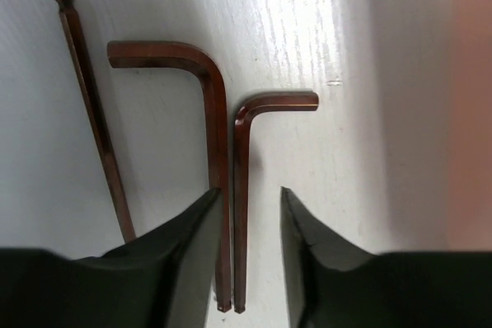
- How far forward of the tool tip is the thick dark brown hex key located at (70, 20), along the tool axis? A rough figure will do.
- Roughly 0.04 m.
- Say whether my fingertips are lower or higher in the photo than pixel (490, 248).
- In the photo, the fingertips appear higher than pixel (490, 248).
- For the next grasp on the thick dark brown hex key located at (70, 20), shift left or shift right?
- Left, judging by the image.
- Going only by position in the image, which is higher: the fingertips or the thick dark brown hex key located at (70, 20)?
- The thick dark brown hex key located at (70, 20) is higher in the image.
